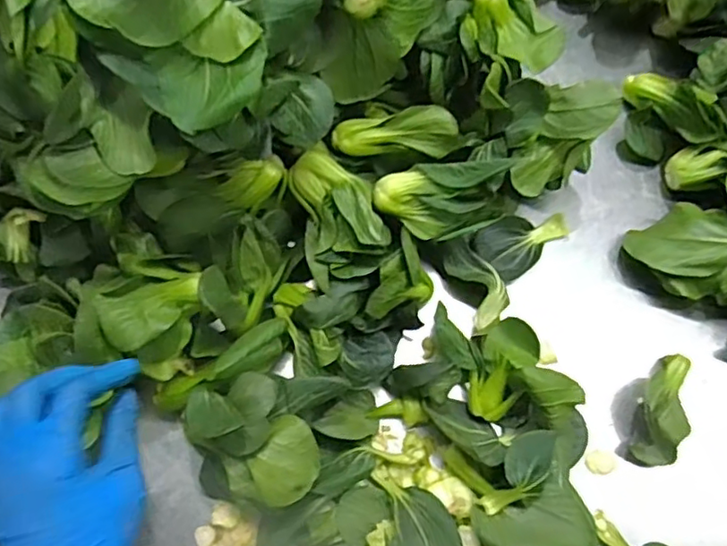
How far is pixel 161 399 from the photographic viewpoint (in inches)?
17.59

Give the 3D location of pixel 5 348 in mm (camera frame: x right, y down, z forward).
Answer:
(-228, 48, 380)

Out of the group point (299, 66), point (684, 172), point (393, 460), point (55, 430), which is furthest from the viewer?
point (684, 172)

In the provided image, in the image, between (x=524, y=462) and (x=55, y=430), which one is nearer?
(x=55, y=430)

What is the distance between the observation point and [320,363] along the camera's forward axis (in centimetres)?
42.7

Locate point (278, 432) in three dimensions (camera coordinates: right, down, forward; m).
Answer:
(-0.058, 0.110, 0.409)

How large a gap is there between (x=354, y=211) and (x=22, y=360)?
240 mm

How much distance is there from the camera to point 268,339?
0.440 meters

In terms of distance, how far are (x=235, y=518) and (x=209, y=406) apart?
0.284 ft

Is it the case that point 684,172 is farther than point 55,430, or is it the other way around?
point 684,172

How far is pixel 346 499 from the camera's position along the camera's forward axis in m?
0.439

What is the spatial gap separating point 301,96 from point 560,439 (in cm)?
30.7

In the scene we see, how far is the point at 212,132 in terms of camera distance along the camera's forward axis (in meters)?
0.360

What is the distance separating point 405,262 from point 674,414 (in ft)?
0.801

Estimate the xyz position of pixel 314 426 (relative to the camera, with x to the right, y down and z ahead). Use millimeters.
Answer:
(-36, 113, 440)

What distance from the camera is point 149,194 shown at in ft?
1.481

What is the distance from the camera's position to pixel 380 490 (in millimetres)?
440

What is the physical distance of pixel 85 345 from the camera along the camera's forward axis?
0.361 m

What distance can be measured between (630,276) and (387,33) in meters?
0.287

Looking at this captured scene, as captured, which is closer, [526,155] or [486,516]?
[486,516]

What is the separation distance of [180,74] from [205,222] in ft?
0.389

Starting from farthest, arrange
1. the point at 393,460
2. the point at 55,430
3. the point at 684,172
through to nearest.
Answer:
the point at 684,172, the point at 393,460, the point at 55,430

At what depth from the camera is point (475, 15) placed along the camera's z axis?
1.567ft
